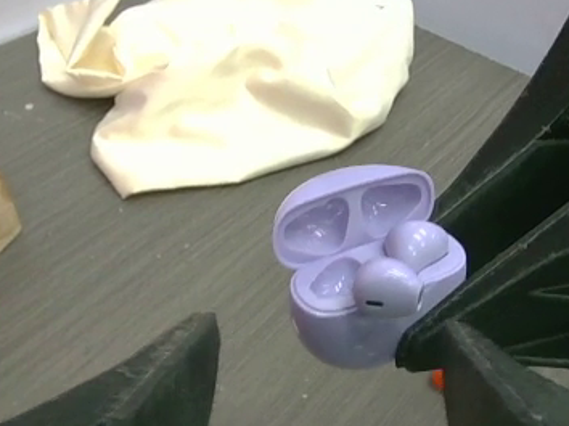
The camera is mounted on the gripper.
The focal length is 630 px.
Is point (439, 39) more distant from the camera than 2000 mm?
No.
For my depth test, please say which of point (415, 312) and point (195, 288) is the farther object.
Point (195, 288).
How far away from the viewer does point (171, 177) sit? Roughly is fine.
Around 505 mm.
What depth does the camera see point (364, 21) at? Roughly is fine.
Around 630 mm.
